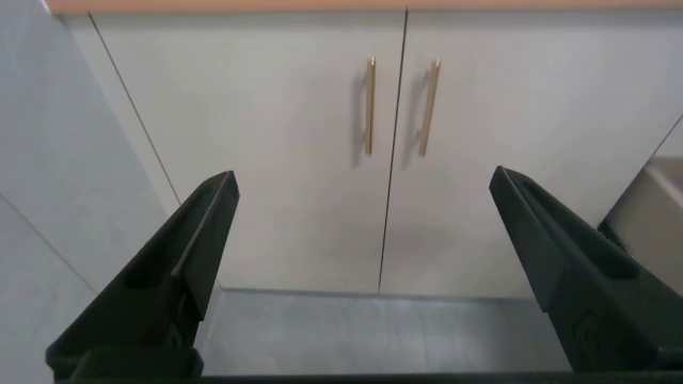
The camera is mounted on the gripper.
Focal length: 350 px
Point x=462, y=301 lies at roughly 90 cm from the camera.
The camera is separated from point x=458, y=252 by 69 cm.
Looking through the camera, point x=651, y=221 is about 50 cm away.
